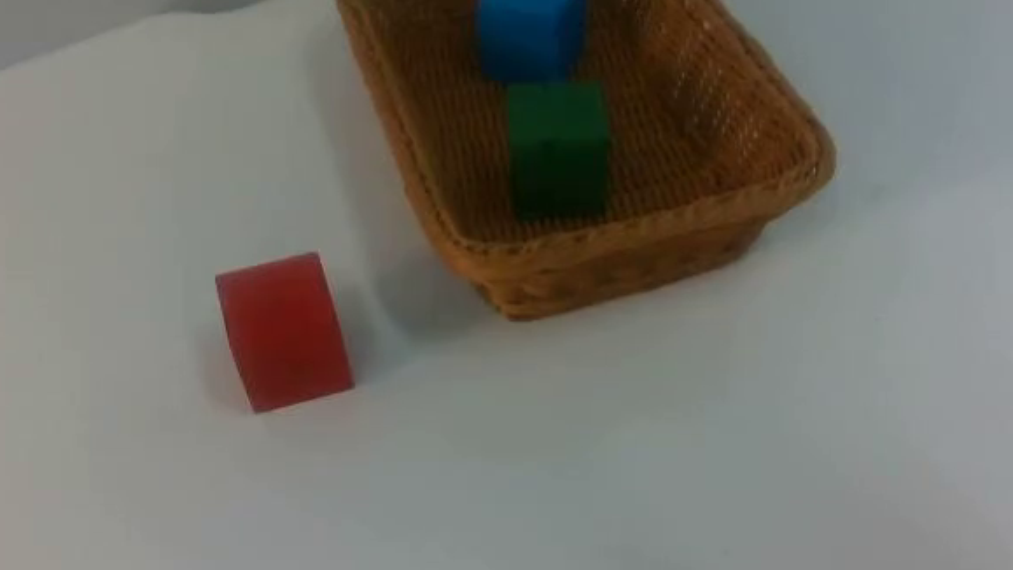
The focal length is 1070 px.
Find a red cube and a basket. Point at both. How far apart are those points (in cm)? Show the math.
Red cube: pixel (282, 329), depth ≈ 47.5 cm
Basket: pixel (628, 252), depth ≈ 48.3 cm
Gap in the image plane ≈ 15.9 cm
Depth gap = 48.3 - 47.5 = 0.8 cm
Distance = sqrt(gap in the image plane^2 + depth gap^2) = sqrt(15.9^2 + 0.8^2) = 15.9 cm
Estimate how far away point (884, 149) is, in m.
0.596
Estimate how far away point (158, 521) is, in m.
0.473
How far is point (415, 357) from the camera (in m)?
0.524
